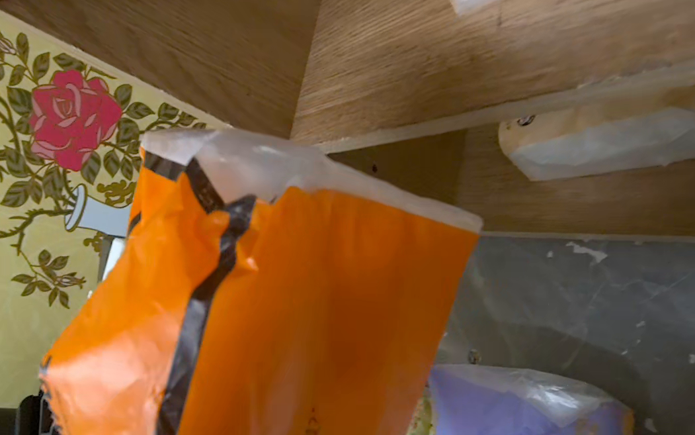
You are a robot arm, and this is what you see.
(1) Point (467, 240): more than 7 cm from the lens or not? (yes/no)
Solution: Yes
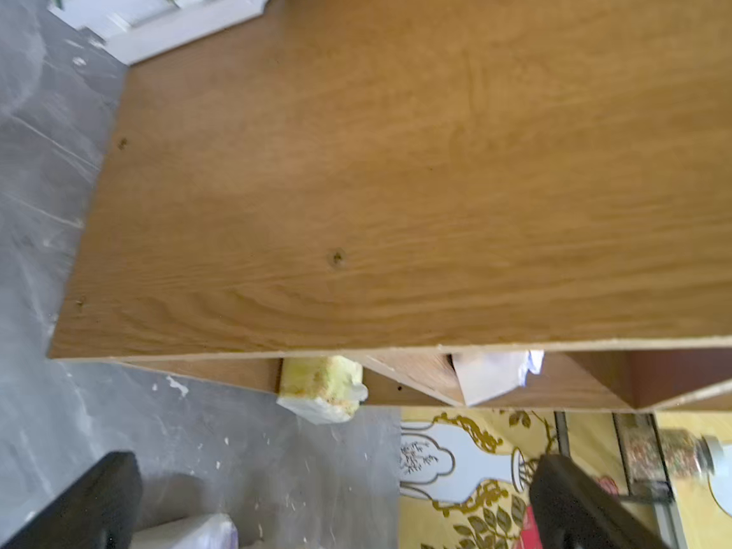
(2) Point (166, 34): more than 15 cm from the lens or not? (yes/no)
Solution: Yes
